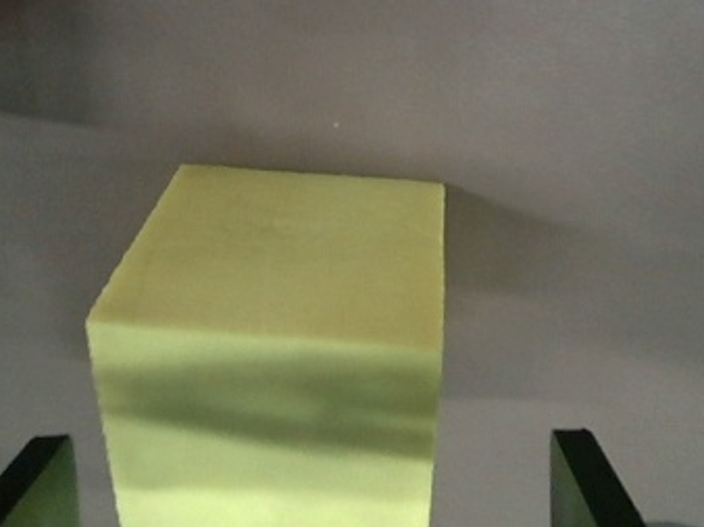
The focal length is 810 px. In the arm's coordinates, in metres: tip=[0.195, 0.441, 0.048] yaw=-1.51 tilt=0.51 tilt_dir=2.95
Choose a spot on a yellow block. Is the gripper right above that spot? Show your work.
Yellow block: pixel (271, 365)
Where the gripper would land: (316, 442)
Gap right in the image ≈ -0.005 m
Gap up in the image ≈ 0.031 m
Image right, in the arm's axes = (cos(yaw), sin(yaw)) = (cos(-1.51), sin(-1.51)) = (0.061, -0.998)
Image up, in the arm's axes = (-sin(yaw), cos(yaw)) = (0.998, 0.061)
Move = gap right × image right + gap up × image up = -0.005 × (0.061, -0.998) + 0.031 × (0.998, 0.061) = (0.031, 0.007) m
Goal = tip + move = (0.195, 0.441) + (0.031, 0.007) = (0.226, 0.448) m
Distance to move = √(0.031² + 0.007²) = 0.032 m
Lined up (within 0.02 m)? 0.032 ≥ 0.02, so no
